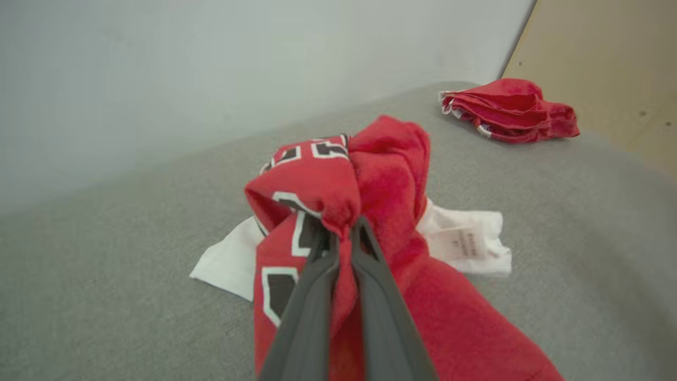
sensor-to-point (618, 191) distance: 29.9cm
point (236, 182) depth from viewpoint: 27.2cm
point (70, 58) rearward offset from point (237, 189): 10.3cm
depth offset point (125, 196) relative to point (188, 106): -25.1cm
